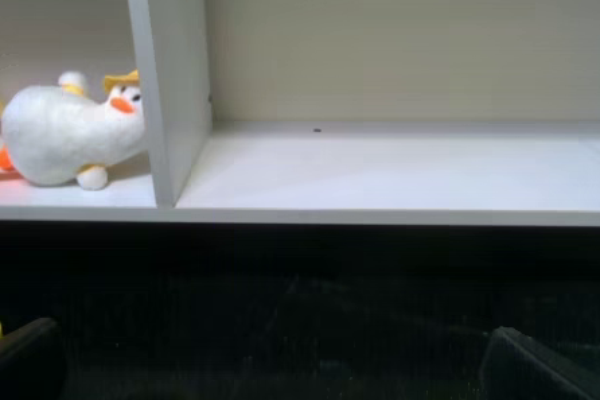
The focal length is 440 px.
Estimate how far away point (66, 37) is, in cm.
42.3
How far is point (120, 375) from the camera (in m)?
0.290
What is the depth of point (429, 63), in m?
0.441
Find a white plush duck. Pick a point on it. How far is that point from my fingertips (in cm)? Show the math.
Where the fingertips would meet: at (276, 331), depth ≈ 9.9 cm
White plush duck: at (69, 135), depth ≈ 32.8 cm
Forward = object depth − fingertip depth = 32.8 − 9.9 = 22.9 cm
Right of the fingertips ≈ -15.4 cm
Down from the fingertips ≈ -7.5 cm
Total distance = √(forward² + right² + down²) = √(22.9² + (-15.4)² + (-7.5)²) = 28.6 cm
